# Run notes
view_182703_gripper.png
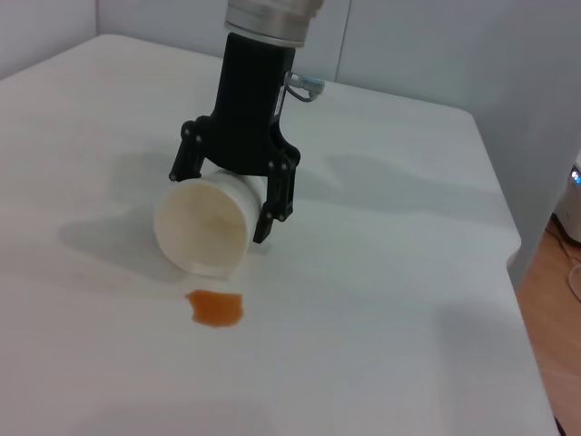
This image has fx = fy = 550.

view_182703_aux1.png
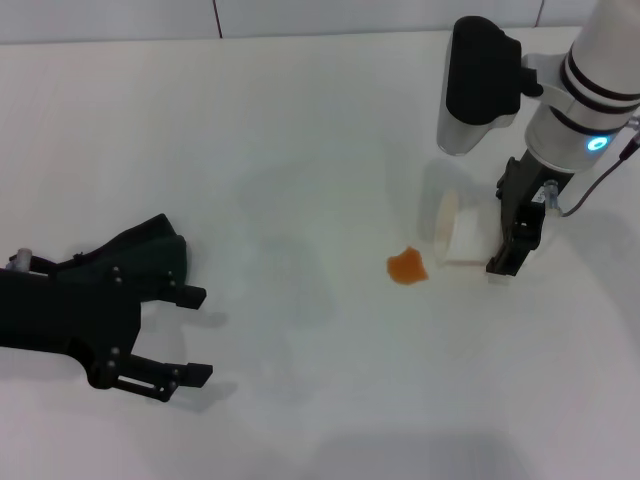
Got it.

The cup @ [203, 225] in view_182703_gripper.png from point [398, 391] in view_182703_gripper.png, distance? approx. 17 cm
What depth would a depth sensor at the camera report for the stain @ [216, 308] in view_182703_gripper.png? approx. 37 cm
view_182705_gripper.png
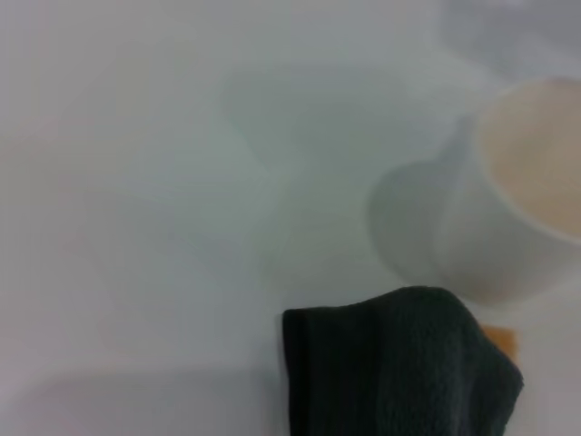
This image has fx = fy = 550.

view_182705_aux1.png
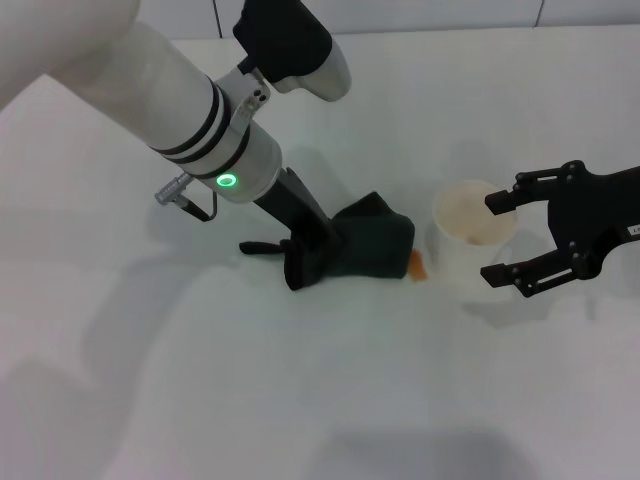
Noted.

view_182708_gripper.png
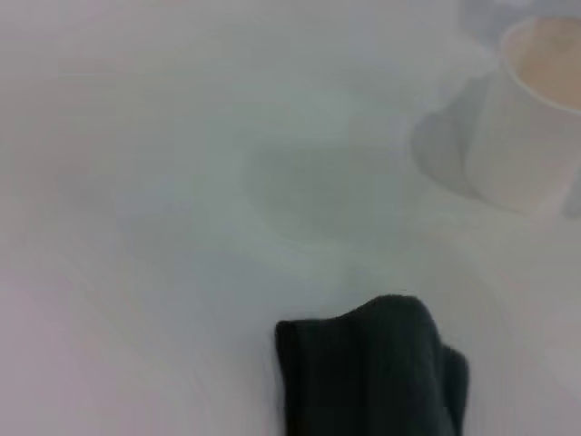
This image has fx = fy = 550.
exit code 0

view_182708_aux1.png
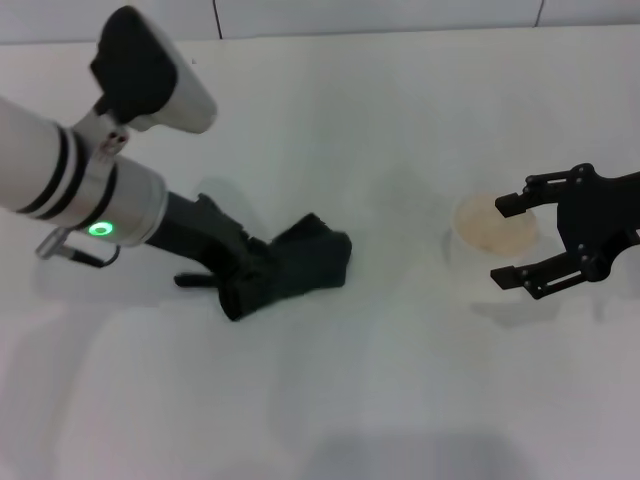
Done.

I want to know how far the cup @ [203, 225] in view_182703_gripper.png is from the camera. approx. 40 cm
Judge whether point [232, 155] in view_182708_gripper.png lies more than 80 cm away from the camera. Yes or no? no
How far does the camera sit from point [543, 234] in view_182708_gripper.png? approx. 30 cm
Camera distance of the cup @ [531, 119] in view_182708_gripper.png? approx. 25 cm
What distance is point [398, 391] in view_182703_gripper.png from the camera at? approx. 34 cm
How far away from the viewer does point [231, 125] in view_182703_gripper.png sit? approx. 39 cm
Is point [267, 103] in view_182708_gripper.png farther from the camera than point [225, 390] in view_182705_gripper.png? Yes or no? yes
